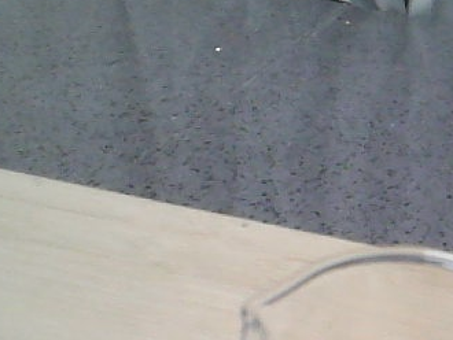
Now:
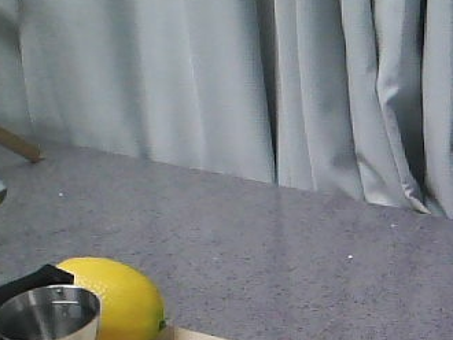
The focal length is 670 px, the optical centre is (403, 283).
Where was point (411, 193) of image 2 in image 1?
out of view
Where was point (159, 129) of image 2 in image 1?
out of view
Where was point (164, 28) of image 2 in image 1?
out of view
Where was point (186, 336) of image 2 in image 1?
out of view
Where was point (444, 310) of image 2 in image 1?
[376, 124]
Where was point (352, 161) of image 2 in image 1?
out of view
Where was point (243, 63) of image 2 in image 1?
out of view
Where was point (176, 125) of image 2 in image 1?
out of view
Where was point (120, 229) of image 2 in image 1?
out of view
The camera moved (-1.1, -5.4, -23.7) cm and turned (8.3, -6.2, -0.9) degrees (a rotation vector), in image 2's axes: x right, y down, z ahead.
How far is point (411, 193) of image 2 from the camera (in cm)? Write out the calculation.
In image 1: out of view, so can't triangulate
Depth ~ 75.7 cm
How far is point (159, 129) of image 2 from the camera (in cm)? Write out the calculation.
In image 1: out of view, so can't triangulate
Depth ~ 87.0 cm
